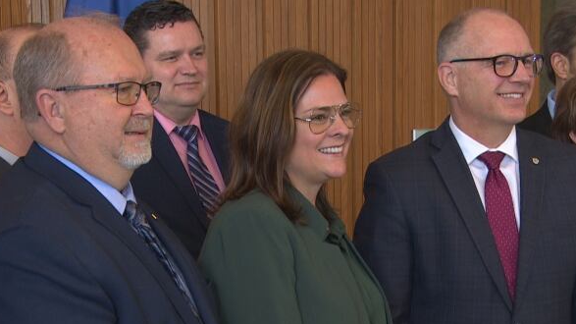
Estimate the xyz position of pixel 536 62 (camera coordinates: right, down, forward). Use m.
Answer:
(0.75, -0.30, 2.56)

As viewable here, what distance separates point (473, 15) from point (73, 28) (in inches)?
50.3

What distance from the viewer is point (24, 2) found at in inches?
135

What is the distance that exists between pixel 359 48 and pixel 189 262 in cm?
273

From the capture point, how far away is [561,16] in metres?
3.70

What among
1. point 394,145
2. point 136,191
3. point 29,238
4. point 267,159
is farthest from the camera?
point 394,145

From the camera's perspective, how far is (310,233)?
6.91 ft

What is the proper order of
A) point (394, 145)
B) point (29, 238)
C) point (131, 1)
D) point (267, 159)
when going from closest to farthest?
point (29, 238), point (267, 159), point (131, 1), point (394, 145)

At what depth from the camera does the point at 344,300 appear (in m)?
2.02

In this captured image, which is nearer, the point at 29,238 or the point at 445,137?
the point at 29,238

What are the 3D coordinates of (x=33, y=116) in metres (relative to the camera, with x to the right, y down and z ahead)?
(-0.54, -0.10, 1.80)

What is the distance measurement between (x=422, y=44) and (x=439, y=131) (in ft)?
7.30

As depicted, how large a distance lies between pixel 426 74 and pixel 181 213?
239 cm

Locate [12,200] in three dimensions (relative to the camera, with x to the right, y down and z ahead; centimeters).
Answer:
(-54, 8, 164)

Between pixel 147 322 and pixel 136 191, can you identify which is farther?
pixel 136 191

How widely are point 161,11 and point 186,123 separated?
39cm

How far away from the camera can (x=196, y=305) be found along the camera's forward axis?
6.05 ft

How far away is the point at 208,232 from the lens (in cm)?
208

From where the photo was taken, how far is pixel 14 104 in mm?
2396

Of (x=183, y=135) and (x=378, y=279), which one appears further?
(x=183, y=135)

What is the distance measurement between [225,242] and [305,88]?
465mm

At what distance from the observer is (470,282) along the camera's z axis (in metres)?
2.29

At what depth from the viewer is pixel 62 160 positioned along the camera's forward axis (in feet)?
5.85
